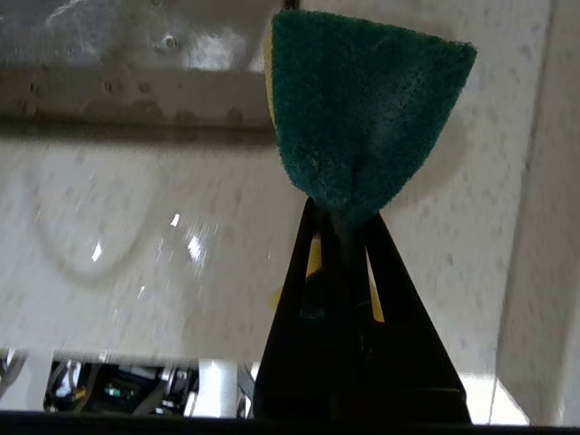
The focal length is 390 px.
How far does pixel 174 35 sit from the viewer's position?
1.227 ft

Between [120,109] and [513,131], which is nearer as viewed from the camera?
[513,131]

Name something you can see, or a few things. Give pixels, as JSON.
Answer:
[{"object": "sponge", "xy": [364, 103]}]

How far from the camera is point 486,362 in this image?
7.24 inches

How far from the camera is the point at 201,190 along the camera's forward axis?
0.17 meters

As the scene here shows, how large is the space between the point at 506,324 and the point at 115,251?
0.605 ft

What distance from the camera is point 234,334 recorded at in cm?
18.2

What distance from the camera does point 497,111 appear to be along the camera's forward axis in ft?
0.56

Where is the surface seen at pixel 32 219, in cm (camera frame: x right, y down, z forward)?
(-11.5, 0.1, 17.6)

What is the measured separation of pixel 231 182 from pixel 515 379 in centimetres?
15.8

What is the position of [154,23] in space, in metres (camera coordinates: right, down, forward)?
(-0.129, -0.186, 0.373)

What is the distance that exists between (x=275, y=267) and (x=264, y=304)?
0.061 feet

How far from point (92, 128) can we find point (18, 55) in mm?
95

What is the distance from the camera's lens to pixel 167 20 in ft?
1.22

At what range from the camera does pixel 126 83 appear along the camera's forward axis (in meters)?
0.38

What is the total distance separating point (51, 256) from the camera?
0.18 metres
